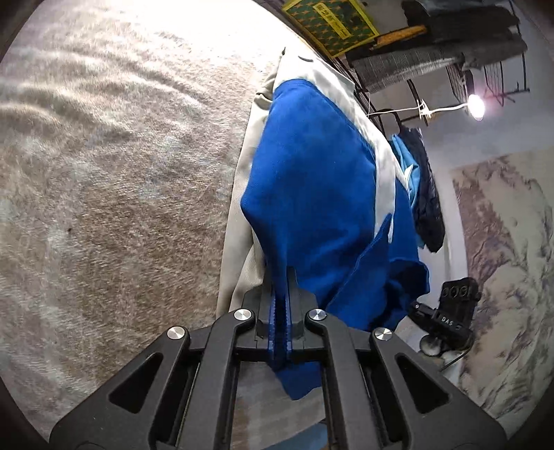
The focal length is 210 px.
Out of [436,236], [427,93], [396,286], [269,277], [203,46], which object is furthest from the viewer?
[427,93]

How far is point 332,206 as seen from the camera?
156mm

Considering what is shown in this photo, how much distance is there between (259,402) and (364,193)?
20.5 centimetres

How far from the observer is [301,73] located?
5.56 inches

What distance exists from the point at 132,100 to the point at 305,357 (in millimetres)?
180

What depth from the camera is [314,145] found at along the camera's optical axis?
0.448 ft

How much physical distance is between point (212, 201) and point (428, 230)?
1.828ft

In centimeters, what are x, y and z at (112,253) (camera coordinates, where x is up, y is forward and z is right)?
(-1.8, 8.9, -9.0)

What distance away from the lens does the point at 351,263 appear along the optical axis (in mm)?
170

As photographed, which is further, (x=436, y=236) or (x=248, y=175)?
(x=436, y=236)

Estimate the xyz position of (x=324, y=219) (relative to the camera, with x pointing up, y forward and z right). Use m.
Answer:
(0.001, 0.151, 0.033)

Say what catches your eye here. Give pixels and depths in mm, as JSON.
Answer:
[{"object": "beige plush carpet", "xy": [114, 180], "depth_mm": 96}, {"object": "rack", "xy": [413, 92], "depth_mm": 844}]

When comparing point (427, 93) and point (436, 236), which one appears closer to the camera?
point (436, 236)

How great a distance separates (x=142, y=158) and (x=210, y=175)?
0.051 metres

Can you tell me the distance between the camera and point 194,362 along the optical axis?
0.068m

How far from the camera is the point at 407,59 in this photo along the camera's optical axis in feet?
1.834

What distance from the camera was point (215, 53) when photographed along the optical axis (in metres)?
0.162

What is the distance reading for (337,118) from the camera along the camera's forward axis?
6.32 inches
